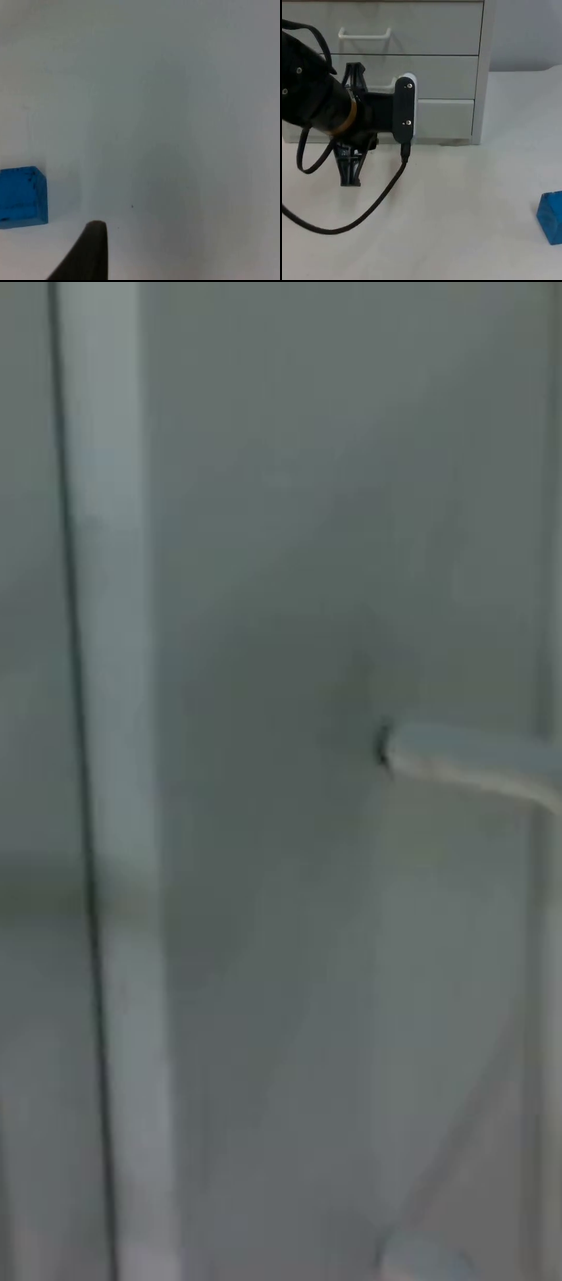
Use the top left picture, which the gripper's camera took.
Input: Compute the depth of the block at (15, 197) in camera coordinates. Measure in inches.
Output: around 12.7 inches
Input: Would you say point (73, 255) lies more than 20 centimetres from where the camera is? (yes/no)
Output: no
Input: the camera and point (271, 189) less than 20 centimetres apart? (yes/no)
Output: no
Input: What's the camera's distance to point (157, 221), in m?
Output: around 0.372 metres
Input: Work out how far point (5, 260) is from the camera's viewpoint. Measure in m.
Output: around 0.349 metres
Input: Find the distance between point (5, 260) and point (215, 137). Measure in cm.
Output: around 26.0 centimetres
